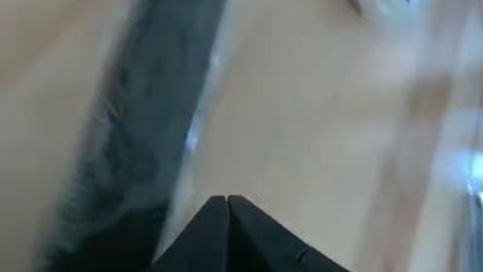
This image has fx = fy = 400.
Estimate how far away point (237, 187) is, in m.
0.13
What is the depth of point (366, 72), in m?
0.19
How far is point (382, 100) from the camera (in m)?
0.19
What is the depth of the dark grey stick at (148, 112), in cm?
12.1
